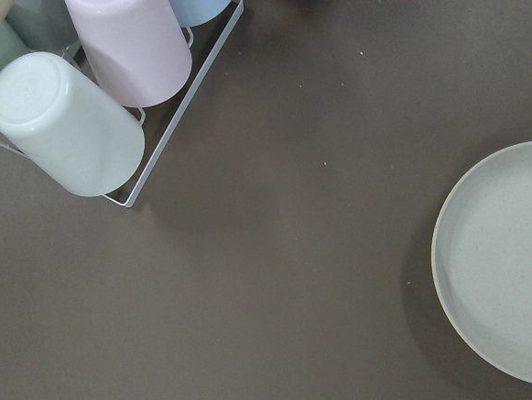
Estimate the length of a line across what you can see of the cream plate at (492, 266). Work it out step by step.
Physical size ≈ 16.2 cm
Edge pixels: (484, 158), (484, 360)
Apparent size = 360 - 158 = 202 px
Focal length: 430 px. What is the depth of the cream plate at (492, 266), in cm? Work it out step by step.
Distance from the camera = focal length · physical size / apparent size = 430 · 16.2 / 202 = 34.5 cm
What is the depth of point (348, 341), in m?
0.373
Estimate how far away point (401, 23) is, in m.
0.400
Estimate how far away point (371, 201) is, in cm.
38.5
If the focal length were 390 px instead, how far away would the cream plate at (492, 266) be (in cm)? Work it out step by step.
Distance from the camera = focal length · physical size / apparent size = 390 · 16.2 / 202 = 31.3 cm
